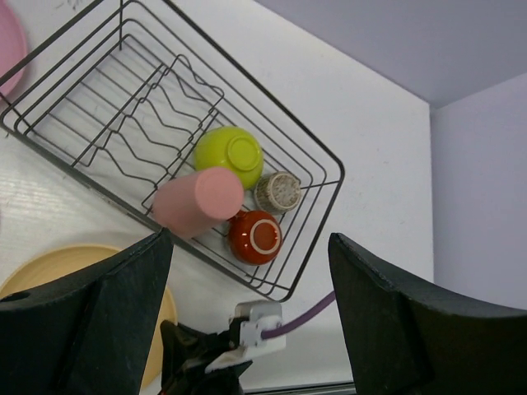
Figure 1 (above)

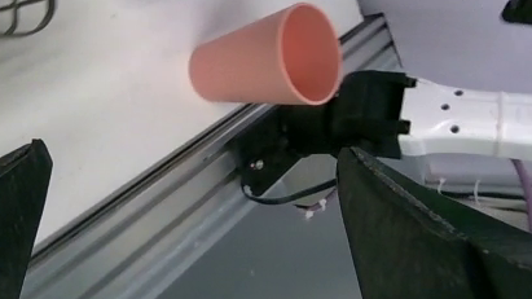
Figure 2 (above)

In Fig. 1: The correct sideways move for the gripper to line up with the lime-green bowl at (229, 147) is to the left.
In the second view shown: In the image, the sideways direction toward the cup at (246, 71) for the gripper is right.
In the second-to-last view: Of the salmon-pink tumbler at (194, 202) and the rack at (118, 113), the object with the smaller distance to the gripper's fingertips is the salmon-pink tumbler.
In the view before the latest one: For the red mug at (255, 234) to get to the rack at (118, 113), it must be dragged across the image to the left.
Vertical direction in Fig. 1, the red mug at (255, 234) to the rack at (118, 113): up.
